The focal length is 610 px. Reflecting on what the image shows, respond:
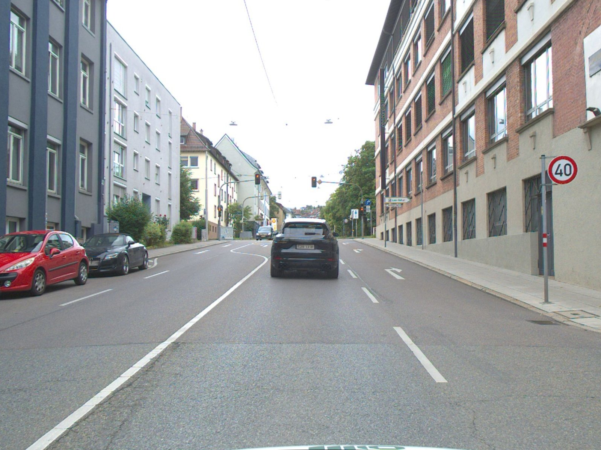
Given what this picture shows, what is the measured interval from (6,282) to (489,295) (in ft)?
36.0

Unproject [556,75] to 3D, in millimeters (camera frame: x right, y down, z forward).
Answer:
(6965, -3875, 16221)

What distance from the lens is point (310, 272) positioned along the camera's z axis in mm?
17005

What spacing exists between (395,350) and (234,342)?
6.95 ft

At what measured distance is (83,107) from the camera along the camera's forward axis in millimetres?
27895

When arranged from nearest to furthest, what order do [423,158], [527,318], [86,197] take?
[527,318] < [86,197] < [423,158]

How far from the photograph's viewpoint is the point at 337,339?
815cm

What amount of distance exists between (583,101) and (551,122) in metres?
1.84

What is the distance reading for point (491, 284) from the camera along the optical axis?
1616 cm

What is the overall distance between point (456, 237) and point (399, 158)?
18633mm

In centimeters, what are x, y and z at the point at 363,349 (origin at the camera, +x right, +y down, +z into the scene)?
(79, 149, 757)

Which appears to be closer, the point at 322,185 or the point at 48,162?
the point at 48,162

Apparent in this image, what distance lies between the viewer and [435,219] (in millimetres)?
32864

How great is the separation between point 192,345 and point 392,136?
4417 cm

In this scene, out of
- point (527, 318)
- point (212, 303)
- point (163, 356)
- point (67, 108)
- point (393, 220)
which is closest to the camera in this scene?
point (163, 356)

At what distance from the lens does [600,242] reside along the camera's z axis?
1376 cm

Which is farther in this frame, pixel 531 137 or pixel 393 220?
pixel 393 220

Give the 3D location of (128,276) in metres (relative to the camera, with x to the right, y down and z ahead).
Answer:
(-5.65, 1.60, 20.24)

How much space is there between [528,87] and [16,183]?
17835 mm

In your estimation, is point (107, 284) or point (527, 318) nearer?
point (527, 318)

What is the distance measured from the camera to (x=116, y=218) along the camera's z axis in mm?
35663

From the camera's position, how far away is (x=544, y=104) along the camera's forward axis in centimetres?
1760

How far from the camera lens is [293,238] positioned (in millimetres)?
16631
